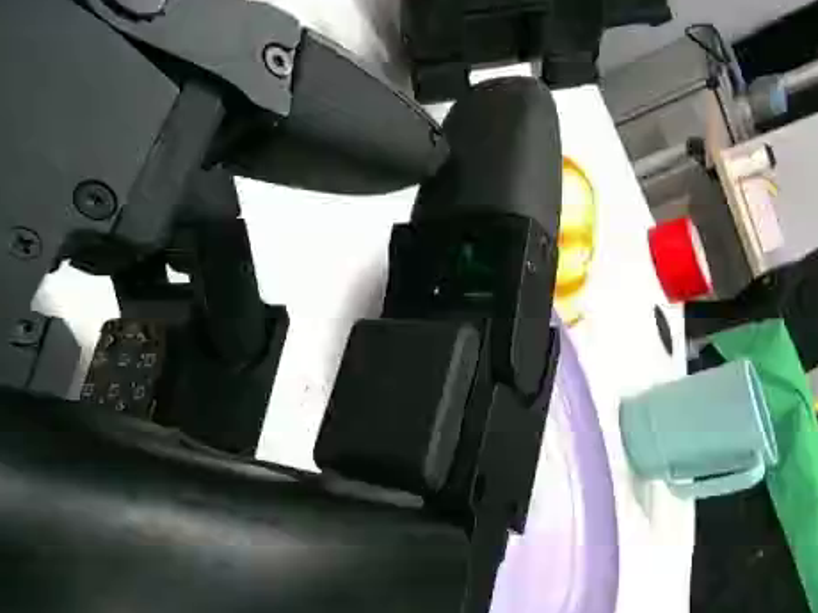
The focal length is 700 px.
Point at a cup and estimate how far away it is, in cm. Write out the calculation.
Location: (697, 432)
Opposite edges: (681, 380), (719, 495)
Size in pixels = sqrt((719 - 681)^2 + (495 - 380)^2) = 121 px
Actual size: about 8.6 cm
Distance from the camera = focal length * actual size / size in pixels = 700 * 8.6 / 121 = 49.8 cm
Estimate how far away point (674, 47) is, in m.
2.140
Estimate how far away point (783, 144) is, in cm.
200.5
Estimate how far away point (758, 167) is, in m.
1.957
